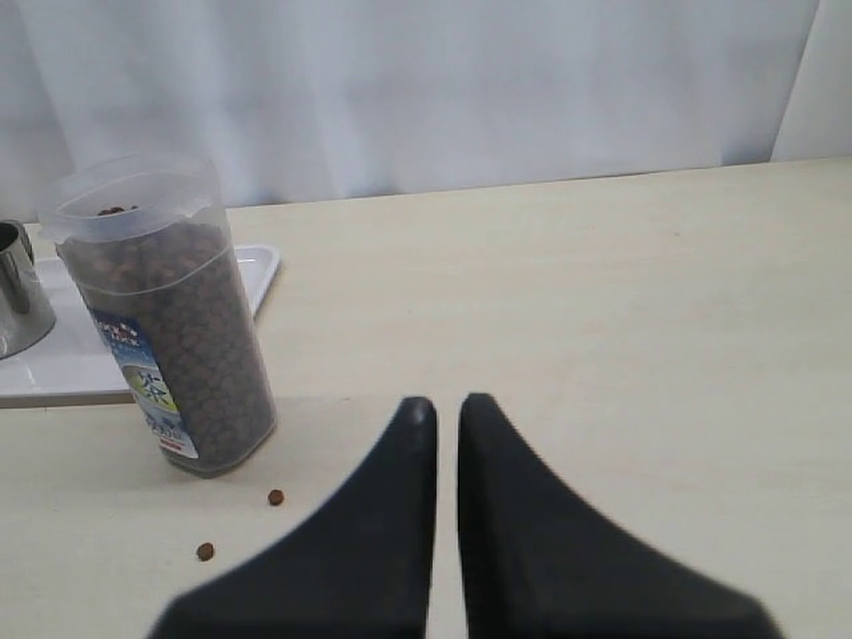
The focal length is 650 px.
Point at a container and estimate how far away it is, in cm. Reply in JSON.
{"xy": [167, 325], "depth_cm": 32.3}
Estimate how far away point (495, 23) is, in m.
0.607
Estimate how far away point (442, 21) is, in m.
0.608
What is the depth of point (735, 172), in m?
0.673
